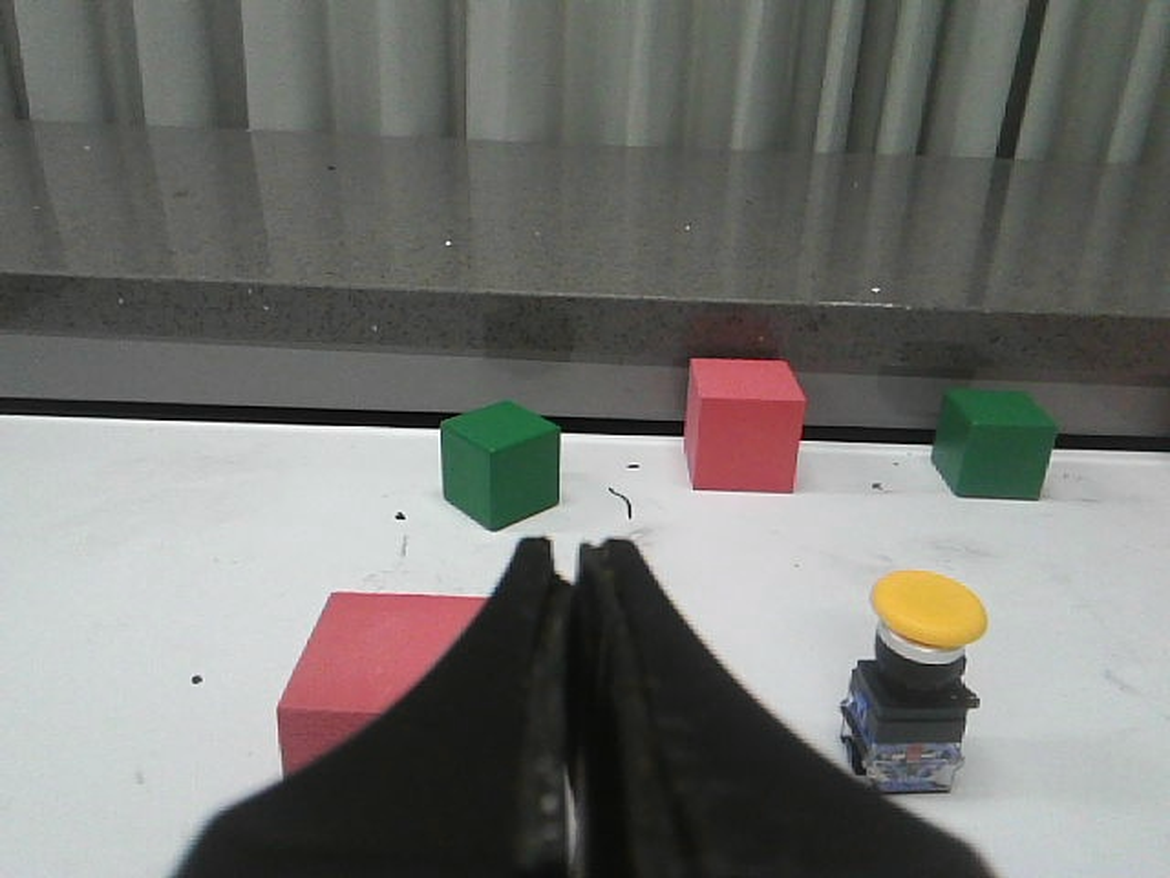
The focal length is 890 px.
If the arm picks up objects in order from the left of the image to the right, which does it grab first, the green cube at 501,449 or the red block at 744,403?
[a] the red block [b] the green cube
=> b
Suppose the glossy yellow-capped button at 927,608 is rotated so it points at the green cube at 501,449. Does it then point right or left in the camera's view?
[a] right [b] left
=> b
For the glossy yellow-capped button at 927,608 to be kept by the crop, which half of the frame should be trimmed off, left or right?
[a] right [b] left
=> b
A snug case is made for the glossy yellow-capped button at 927,608 and another for the red block at 744,403. Which case should the gripper reach for to store the red block at 744,403, the bigger box or the smaller box?
[a] the bigger box [b] the smaller box
=> a
